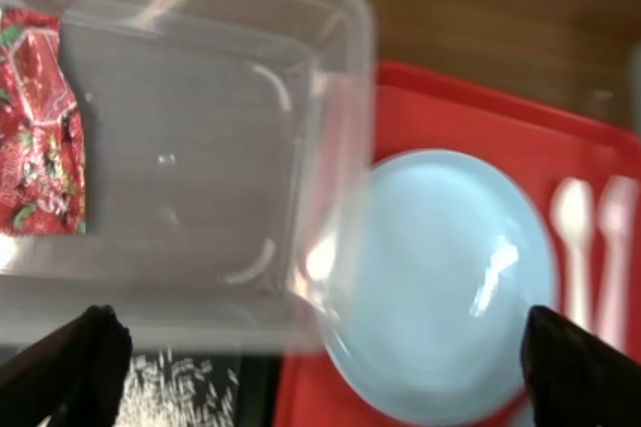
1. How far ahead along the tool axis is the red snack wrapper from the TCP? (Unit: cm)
18.9 centimeters
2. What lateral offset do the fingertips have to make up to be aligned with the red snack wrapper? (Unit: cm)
left: 16.9 centimeters
